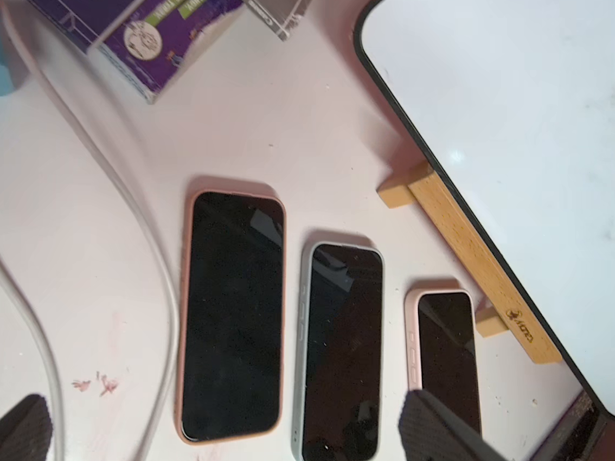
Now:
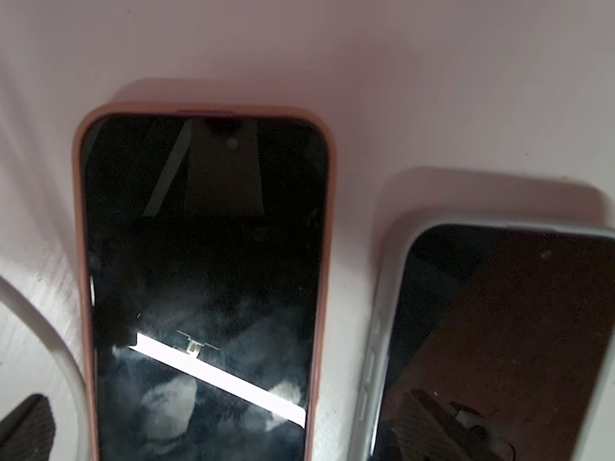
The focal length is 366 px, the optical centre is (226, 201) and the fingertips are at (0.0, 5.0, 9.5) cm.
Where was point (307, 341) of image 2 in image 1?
[279, 298]
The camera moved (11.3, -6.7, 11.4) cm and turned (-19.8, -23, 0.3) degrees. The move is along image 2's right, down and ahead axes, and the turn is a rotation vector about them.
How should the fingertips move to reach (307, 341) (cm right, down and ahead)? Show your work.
In image 1: (279, 298)
Lens distortion: small
Without the rotation = (279, 298) rotated by (19.8, 23, -0.3) degrees = (445, 172)
Parallax in y = 172 - 341 = -169 px
Pixels from centre = 172 - 201 = -29 px
Depth = (focal length * move down - pixels from centre * move ahead) / parallax = (366 * (-6.7) - (-29) * 11.4) / (-169) = (-2452.2 - (-330.6)) / (-169) = -2121.6 / (-169) = 12.6 cm
Right of the camera ≈ 2.8 cm
Down from the camera ≈ 4.5 cm
From the fingertips = (right, down, depth) - fingertips = (2.8, 4.5, 12.6) - (0.0, 5.0, 9.5) = (2.8, -0.5, 3.1) cm
Is that point where the fingertips would close? no
